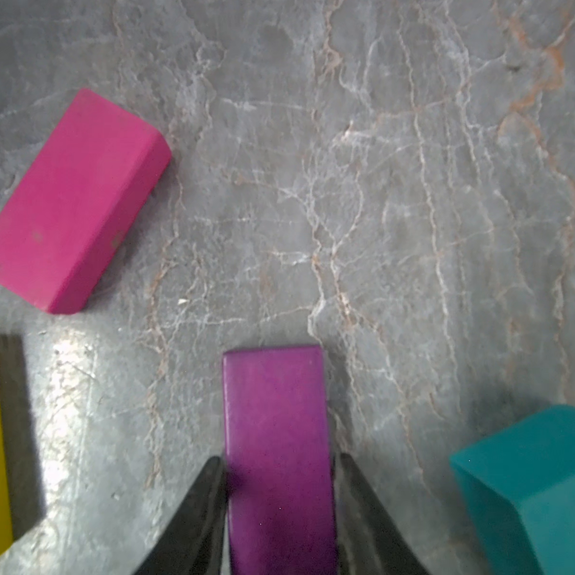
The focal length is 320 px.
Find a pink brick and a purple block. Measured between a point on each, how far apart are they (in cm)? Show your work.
Pink brick: at (66, 218), depth ~ 9.4 cm
Purple block: at (277, 434), depth ~ 8.8 cm
Difference in the image plane ~ 8.3 cm
Depth difference = 9.4 - 8.8 = 0.6 cm
Total distance = sqrt(difference in the image plane**2 + depth difference**2) = sqrt(8.3**2 + 0.6**2) = 8.3 cm
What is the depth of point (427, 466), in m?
0.10
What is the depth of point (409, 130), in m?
0.12
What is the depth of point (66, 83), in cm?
11.5
